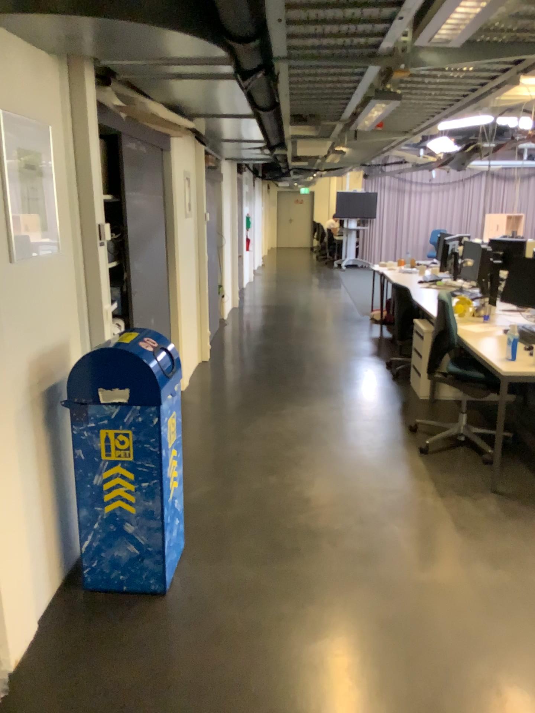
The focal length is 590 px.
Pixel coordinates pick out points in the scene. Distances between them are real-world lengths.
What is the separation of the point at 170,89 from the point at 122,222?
884 millimetres

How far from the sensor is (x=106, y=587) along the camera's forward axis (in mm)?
2486

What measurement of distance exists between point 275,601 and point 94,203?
6.26 ft

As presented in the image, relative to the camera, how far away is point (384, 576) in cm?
261

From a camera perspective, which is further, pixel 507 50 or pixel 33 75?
pixel 33 75

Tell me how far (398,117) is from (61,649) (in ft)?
10.4

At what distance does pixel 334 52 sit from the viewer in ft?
6.70

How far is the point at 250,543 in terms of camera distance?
9.41 feet

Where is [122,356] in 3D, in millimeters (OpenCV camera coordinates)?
(-553, 30, 2264)

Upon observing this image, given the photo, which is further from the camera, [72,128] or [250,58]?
[72,128]

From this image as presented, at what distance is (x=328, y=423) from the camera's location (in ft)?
14.5

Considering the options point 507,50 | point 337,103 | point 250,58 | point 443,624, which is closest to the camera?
point 507,50

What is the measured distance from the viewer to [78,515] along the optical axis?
2494mm

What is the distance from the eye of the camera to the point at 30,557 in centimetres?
223

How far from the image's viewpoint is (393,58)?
201 cm

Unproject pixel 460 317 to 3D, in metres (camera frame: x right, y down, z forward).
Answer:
(1.36, -0.22, 4.14)

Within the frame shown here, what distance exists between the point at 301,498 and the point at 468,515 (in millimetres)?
894

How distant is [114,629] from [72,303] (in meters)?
1.36

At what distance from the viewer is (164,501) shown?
2.43 metres

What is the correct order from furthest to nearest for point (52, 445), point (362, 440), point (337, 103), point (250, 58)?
point (362, 440)
point (337, 103)
point (52, 445)
point (250, 58)

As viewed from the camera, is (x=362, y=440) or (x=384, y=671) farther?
(x=362, y=440)

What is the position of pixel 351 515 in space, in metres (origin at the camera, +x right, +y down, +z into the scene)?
(0.45, 0.88, 3.12)

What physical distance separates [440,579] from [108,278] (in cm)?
209
